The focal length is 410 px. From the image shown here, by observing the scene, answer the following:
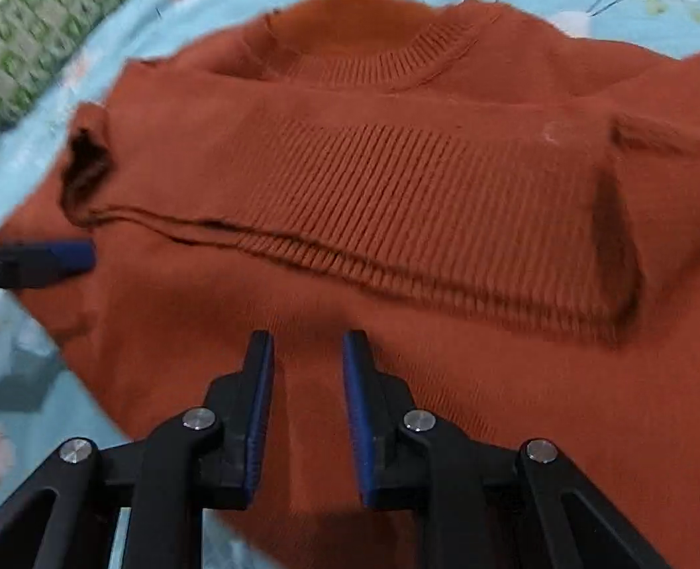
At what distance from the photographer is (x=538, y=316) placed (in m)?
0.119

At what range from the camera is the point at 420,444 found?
0.255ft

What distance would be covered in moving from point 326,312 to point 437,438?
0.226 ft

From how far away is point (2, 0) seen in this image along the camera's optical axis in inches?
13.61

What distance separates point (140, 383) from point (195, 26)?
35.4 cm

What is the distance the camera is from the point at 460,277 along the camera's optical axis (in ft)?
0.412

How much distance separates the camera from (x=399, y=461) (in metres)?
0.077

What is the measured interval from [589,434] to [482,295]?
5.8 cm

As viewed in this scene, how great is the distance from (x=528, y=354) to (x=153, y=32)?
18.61 inches

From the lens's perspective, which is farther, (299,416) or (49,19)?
(49,19)

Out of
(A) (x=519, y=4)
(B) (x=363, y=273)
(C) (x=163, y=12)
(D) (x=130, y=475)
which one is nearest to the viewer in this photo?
(D) (x=130, y=475)

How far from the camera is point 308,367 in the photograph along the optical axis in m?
0.135

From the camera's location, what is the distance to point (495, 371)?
4.68 inches

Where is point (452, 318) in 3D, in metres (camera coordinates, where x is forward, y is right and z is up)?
(0.129, 0.033, -0.011)

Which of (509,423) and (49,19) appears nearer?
(509,423)

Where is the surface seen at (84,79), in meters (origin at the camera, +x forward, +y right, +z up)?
(0.396, -0.342, 0.260)

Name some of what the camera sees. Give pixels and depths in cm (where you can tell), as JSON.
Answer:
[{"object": "cuff", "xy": [87, 166]}, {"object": "green patterned pillow", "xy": [12, 20], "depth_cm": 37.2}, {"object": "orange knitted sweater", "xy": [443, 173]}]

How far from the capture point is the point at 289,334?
0.139 m
